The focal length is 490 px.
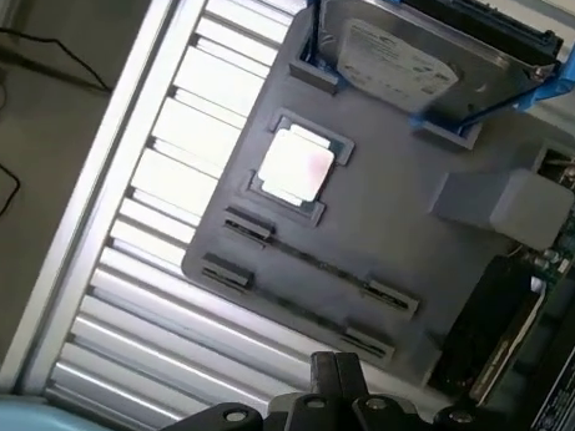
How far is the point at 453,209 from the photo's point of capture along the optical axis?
0.29 meters

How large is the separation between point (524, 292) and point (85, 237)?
11.98 inches

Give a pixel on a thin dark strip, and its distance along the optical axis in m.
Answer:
(317, 265), 0.347 m

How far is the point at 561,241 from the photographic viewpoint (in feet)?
0.89

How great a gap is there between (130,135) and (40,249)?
1.06m

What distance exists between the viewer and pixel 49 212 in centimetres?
125.9

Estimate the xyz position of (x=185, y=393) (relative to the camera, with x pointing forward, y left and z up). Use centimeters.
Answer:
(37.6, 7.8, -13.6)

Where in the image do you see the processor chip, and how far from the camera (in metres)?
(296,162), 0.332 metres

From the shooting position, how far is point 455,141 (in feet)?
0.99

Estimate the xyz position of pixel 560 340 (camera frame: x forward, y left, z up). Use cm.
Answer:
(33.6, -19.1, -8.8)

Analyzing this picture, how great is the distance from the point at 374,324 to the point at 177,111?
0.684 ft

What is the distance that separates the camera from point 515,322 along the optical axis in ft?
0.89

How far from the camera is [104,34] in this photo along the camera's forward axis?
3.924 ft

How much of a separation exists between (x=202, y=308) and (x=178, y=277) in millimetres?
29

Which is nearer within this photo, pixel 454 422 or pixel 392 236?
pixel 454 422

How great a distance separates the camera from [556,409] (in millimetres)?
337

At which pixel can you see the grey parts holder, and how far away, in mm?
[422,257], 344 mm

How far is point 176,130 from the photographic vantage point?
0.36 m

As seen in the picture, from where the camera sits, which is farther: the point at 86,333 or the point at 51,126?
the point at 51,126

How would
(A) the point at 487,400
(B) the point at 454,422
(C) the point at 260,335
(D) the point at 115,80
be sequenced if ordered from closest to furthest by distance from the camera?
(B) the point at 454,422 < (A) the point at 487,400 < (C) the point at 260,335 < (D) the point at 115,80
